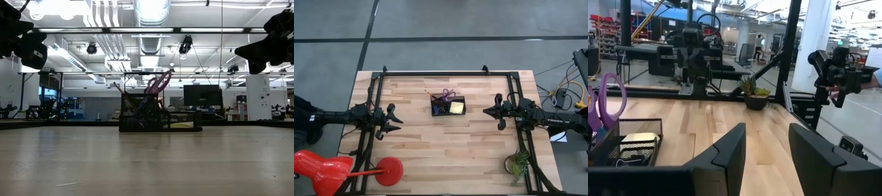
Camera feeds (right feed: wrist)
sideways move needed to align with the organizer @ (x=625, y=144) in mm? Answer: 275 left
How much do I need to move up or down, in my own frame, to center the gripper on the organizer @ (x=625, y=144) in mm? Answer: 156 down
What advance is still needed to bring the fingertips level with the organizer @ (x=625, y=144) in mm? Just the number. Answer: 214
